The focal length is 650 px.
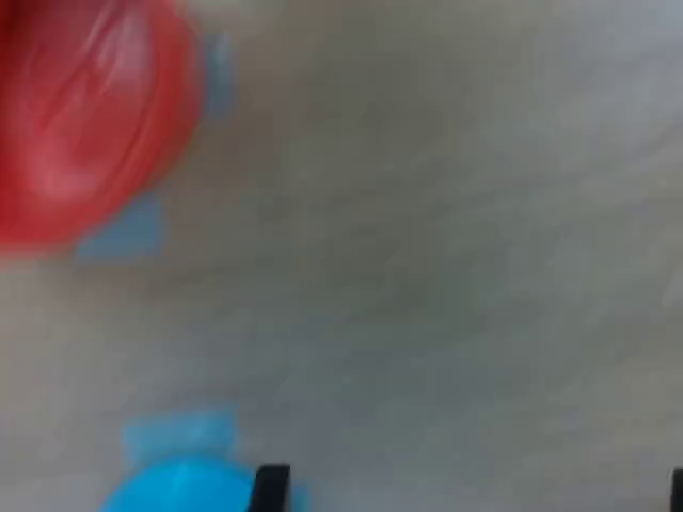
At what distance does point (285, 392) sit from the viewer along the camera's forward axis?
10.15 inches

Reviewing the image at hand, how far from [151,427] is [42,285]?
0.227 feet

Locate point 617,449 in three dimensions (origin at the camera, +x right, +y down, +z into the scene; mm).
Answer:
(111, 77, 263)

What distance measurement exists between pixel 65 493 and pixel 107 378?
5.3 centimetres

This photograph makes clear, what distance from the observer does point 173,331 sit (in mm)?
253

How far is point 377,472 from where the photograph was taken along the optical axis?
0.265 meters

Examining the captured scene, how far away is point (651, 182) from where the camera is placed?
0.241 m

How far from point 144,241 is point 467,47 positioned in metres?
0.137

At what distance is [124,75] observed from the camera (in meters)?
0.228

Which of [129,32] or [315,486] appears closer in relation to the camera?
[129,32]

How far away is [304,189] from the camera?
0.792ft

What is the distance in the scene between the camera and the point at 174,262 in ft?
0.811

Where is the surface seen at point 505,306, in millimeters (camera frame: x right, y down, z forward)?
(63, 19, 251)

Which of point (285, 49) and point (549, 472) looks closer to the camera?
point (285, 49)

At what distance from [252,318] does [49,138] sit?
9.7 cm

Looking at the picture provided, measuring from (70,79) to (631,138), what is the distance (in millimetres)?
199

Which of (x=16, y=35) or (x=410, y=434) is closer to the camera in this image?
(x=16, y=35)

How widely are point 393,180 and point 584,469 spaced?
140 mm

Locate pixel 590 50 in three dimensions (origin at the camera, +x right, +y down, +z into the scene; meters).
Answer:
(0.088, -0.073, 0.232)

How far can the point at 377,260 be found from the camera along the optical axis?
0.810 ft

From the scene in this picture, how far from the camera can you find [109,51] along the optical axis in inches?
8.91
